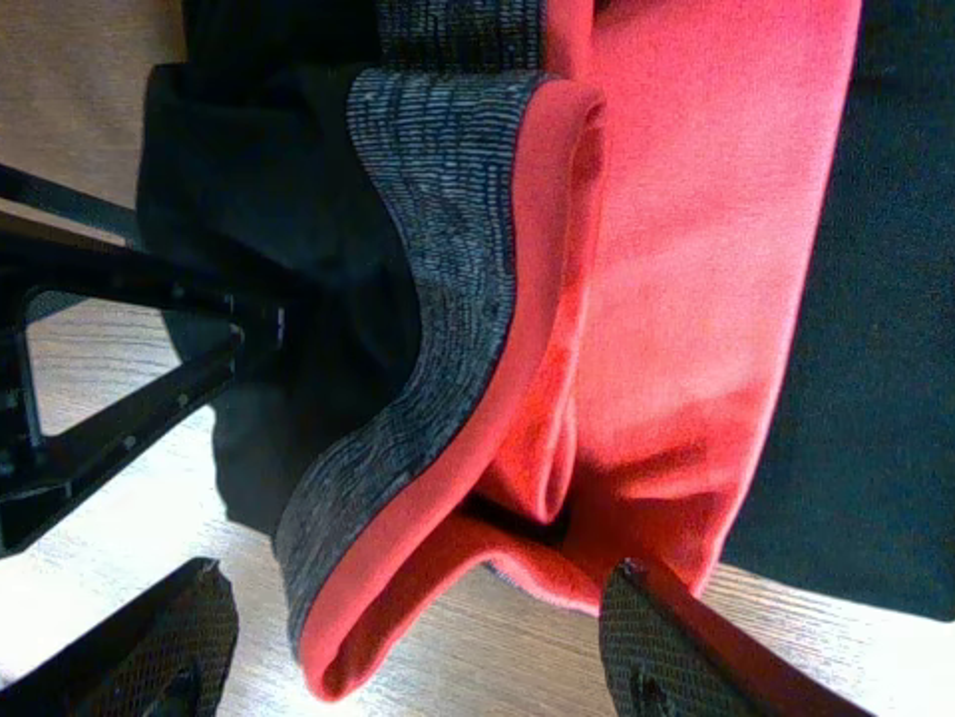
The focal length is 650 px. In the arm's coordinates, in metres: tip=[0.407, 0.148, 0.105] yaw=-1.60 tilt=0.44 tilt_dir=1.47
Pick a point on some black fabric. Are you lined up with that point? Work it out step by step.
Black fabric: at (854, 528)
Spot straight below the gripper: (476, 499)
Error right in the image ~ 0.071 m
Error up in the image ~ -0.022 m
Image right, in the arm's axes = (cos(yaw), sin(yaw)) = (cos(-1.60), sin(-1.60)) = (-0.029, -1.000)
Image up, in the arm's axes = (-sin(yaw), cos(yaw)) = (1.000, -0.029)
Move = error right * image right + error up * image up = 0.071 * (-0.029, -1.000) + (-0.022) * (1.000, -0.029) = (-0.024, -0.070) m
Target = tip + move = (0.407, 0.148) + (-0.024, -0.070) = (0.383, 0.078) m
Length of the move = sqrt((-0.024)**2 + (-0.070)**2) = 0.074 m
Lined up (within 0.02 m)? 0.074 >= 0.02, so no
